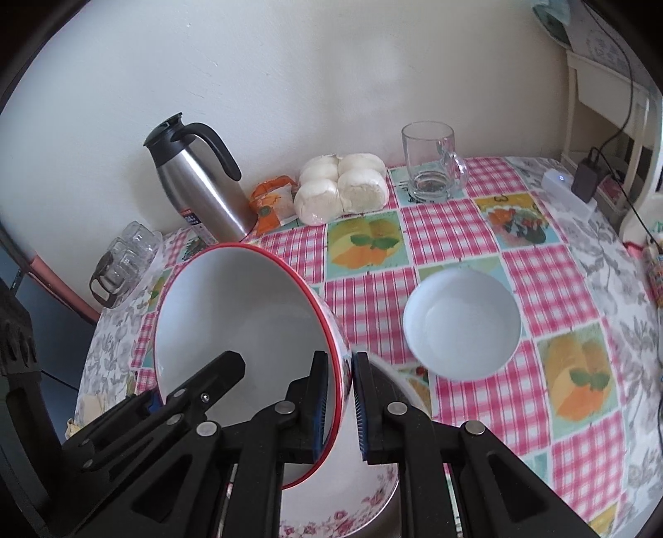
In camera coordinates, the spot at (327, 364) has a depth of 4.2 in.
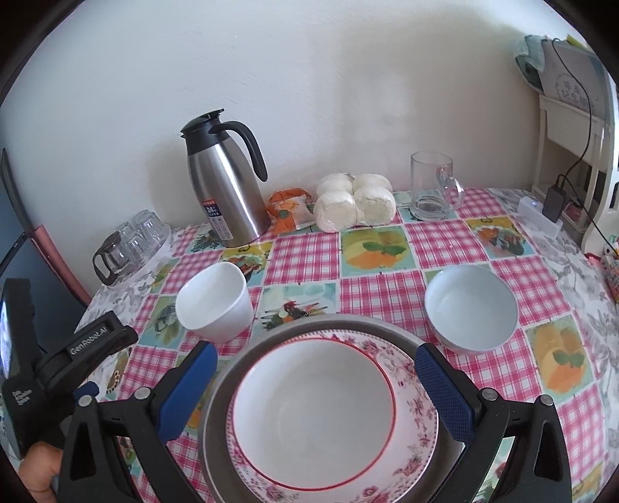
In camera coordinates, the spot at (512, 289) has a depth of 10.3 in.
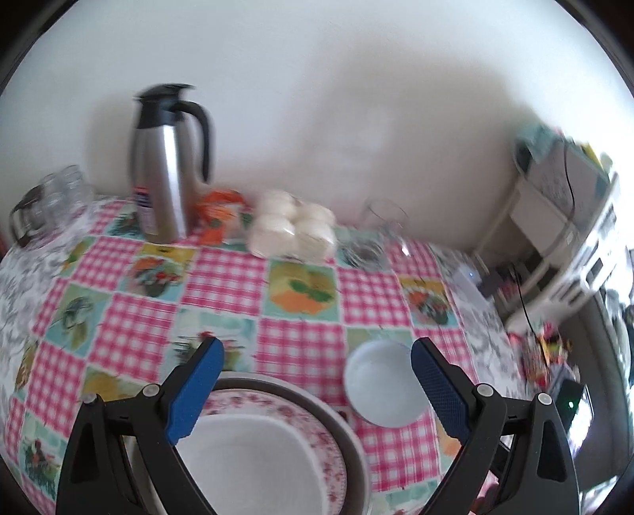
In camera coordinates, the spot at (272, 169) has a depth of 19.2 in.
